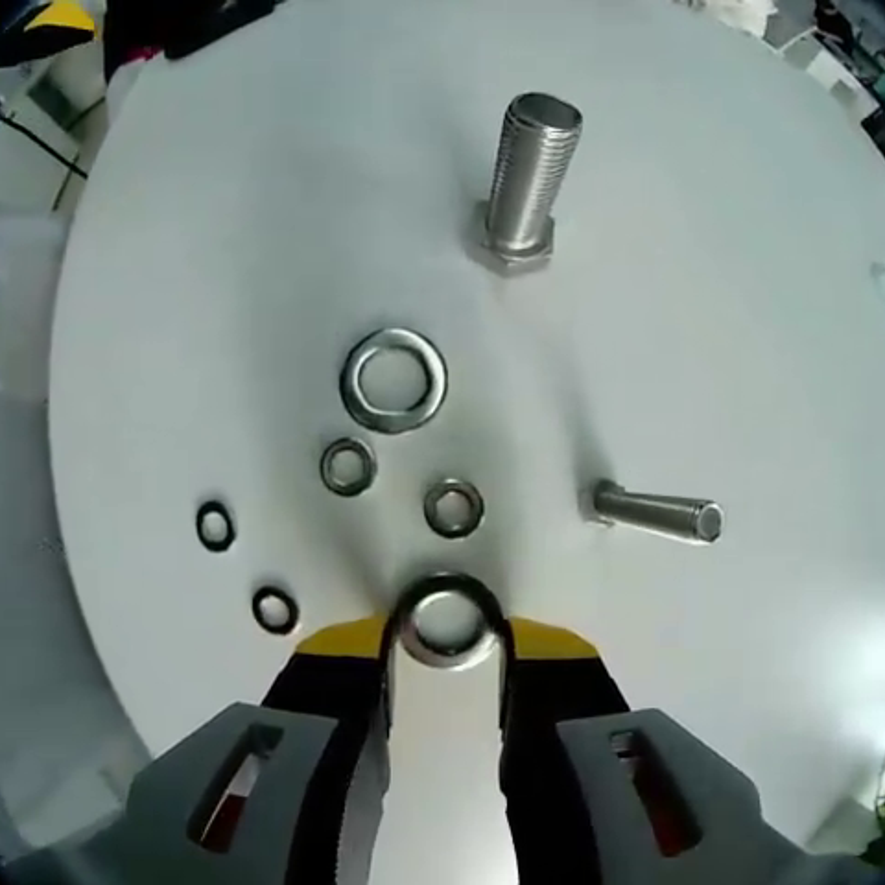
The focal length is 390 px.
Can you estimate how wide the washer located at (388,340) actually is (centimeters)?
3.5 cm
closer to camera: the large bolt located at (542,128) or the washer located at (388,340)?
the large bolt
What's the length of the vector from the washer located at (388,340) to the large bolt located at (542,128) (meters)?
0.084 m
